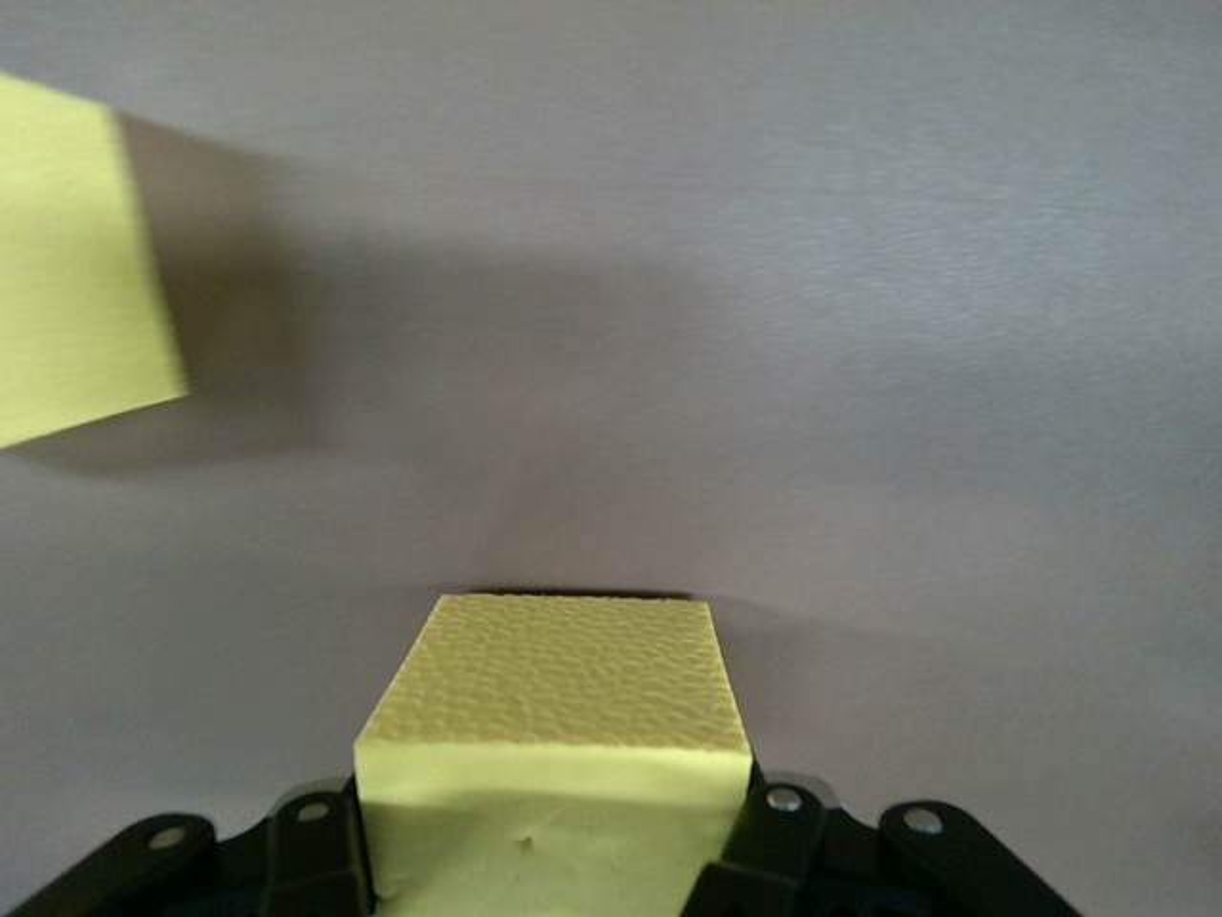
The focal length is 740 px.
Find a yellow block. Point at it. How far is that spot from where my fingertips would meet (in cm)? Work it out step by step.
Where the fingertips would meet: pixel (567, 730), depth ≈ 16.4 cm
Yellow block: pixel (554, 753), depth ≈ 10.4 cm
Forward = object depth − fingertip depth = 10.4 − 16.4 = -6.0 cm
Right of the fingertips ≈ 0.2 cm
Down from the fingertips ≈ -1.9 cm
Distance = √(forward² + right² + down²) = √((-6.0)² + 0.2² + (-1.9)²) = 6.3 cm
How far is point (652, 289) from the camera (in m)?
0.154
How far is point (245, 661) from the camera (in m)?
0.176
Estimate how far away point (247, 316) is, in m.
0.156
